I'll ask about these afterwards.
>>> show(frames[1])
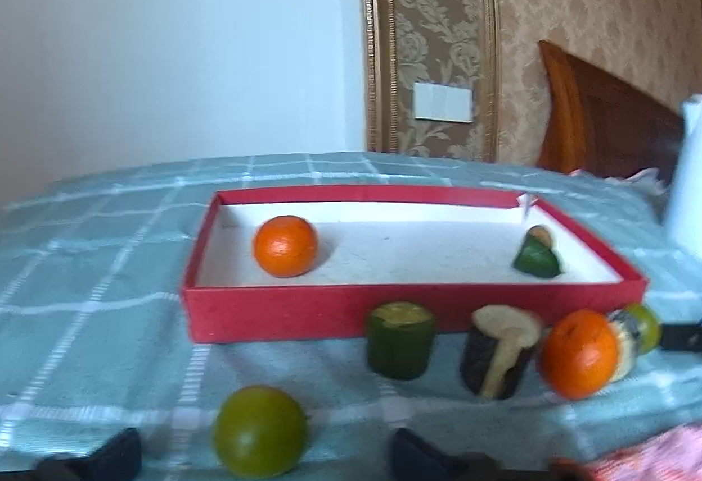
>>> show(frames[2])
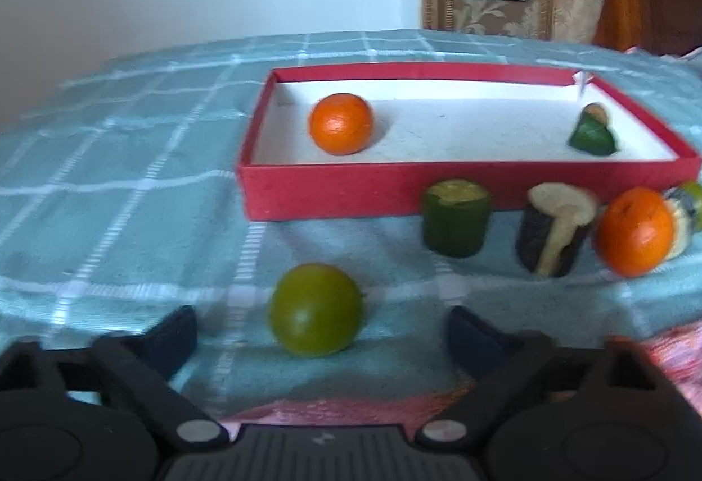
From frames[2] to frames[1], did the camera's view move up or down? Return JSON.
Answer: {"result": "up"}
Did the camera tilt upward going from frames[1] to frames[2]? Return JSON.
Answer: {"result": "no"}
